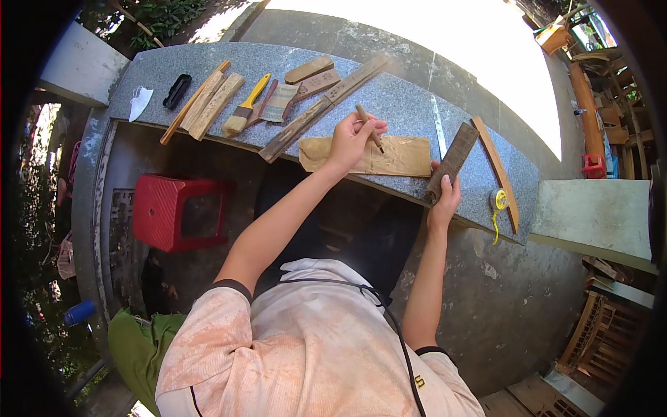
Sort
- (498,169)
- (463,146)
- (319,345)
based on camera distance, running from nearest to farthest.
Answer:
(319,345), (463,146), (498,169)

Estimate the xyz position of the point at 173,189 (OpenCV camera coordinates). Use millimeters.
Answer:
(-609, -94, 613)

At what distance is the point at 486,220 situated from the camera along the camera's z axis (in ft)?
1.741

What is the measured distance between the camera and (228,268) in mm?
333

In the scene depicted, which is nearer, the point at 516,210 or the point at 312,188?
the point at 312,188

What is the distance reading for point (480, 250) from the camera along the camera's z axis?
1.304 metres

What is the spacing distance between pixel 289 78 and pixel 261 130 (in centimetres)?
14.9

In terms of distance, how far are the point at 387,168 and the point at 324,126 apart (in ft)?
0.586

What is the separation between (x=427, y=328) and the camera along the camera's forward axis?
0.396 meters

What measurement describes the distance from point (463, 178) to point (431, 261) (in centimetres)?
25.8

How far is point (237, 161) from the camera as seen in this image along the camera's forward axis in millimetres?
1076

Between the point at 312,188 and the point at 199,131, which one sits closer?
the point at 312,188

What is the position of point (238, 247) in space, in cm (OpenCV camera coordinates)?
(-17.5, 5.6, 34.5)

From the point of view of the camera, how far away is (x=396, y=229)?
61.4 cm

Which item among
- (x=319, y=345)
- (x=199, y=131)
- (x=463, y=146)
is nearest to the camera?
(x=319, y=345)

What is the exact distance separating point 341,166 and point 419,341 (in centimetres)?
40.2

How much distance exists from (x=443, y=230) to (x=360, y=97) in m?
0.377

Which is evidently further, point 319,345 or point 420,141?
point 420,141

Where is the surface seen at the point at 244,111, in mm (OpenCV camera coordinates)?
(-220, -246, 427)

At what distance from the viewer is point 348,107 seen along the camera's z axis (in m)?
0.474

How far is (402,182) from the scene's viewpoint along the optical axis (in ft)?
1.626

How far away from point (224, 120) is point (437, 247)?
1.981 feet

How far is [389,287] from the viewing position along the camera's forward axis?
22.77 inches
